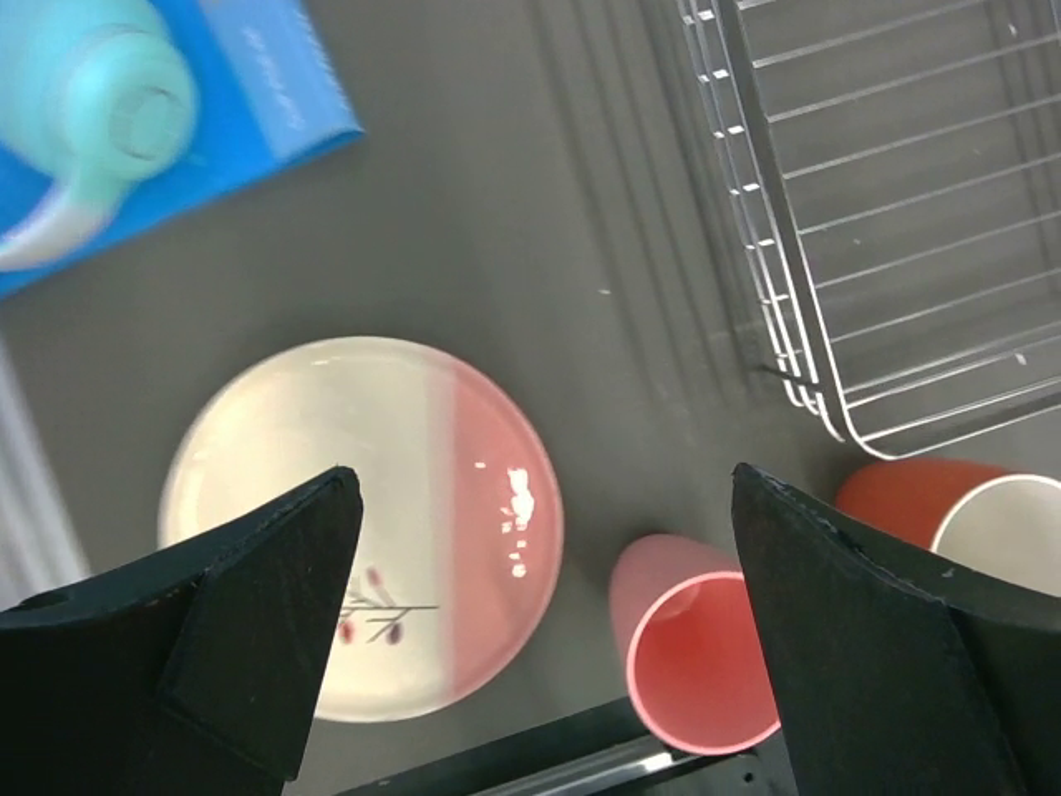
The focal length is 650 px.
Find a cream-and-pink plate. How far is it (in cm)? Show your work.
Pixel: (461, 531)
Edge pixels: (246, 373), (508, 661)
Span in the image = √((508 - 246)² + (661 - 373)²) = 389 px
Physical span ≈ 20.8 cm
Depth = focal length · physical span / span in the image = 650 · 20.8 / 389 = 34.8 cm
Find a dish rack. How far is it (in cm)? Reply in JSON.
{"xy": [882, 136], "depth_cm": 36.0}
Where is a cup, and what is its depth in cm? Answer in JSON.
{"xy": [698, 684], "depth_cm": 30.4}
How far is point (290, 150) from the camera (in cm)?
32.8
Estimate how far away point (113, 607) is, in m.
0.070
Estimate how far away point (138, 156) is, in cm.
29.1
